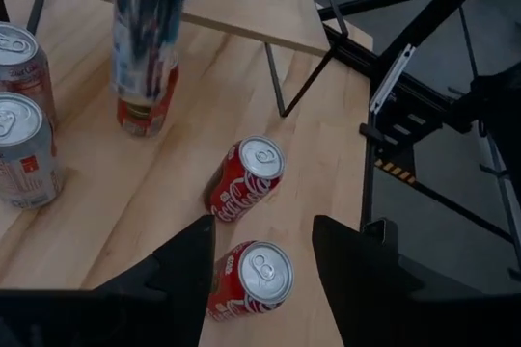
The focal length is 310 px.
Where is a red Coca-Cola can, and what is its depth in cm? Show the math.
Location: (247, 176)
Edges: (223, 159), (262, 197)
Apparent span = √((262 - 223)² + (197 - 159)²) = 54 px
Physical span ≈ 5.9 cm
Depth = focal length · physical span / apparent span = 310 · 5.9 / 54 = 33.9 cm
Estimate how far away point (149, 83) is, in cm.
29.7
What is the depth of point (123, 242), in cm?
35.9
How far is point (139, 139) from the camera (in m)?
0.430
